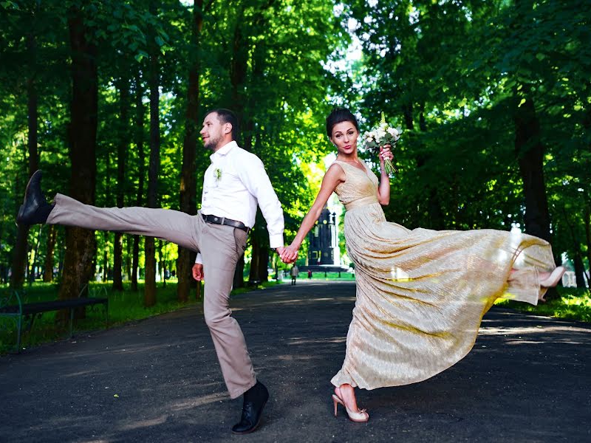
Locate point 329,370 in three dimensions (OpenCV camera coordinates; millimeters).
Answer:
(364, 1576, 5944)

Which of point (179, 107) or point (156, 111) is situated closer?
point (156, 111)

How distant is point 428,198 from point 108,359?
58.4 ft

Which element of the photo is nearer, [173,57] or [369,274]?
[369,274]

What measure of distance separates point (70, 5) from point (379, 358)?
694cm

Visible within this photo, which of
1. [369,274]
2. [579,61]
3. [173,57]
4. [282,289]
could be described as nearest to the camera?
[369,274]

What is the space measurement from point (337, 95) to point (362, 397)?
21.4 meters

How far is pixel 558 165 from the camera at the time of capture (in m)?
13.4

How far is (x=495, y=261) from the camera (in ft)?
12.5

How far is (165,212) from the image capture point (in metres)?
4.14

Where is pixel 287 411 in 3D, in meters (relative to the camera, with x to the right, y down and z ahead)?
(-0.07, 1.46, 4.30)

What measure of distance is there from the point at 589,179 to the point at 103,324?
1452 centimetres

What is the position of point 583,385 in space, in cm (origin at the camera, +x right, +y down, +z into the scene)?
(265, 151, 518)

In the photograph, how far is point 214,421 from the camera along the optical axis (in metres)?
4.10

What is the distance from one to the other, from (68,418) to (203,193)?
201 cm

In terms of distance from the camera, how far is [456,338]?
3916 mm

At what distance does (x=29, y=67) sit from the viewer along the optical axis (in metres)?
10.9

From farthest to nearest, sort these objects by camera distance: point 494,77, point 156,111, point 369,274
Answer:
point 156,111
point 494,77
point 369,274

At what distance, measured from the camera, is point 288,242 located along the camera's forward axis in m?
38.1

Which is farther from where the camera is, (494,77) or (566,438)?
(494,77)

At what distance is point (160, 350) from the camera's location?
784cm

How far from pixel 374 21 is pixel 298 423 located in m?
18.1

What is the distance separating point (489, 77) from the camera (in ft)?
35.2
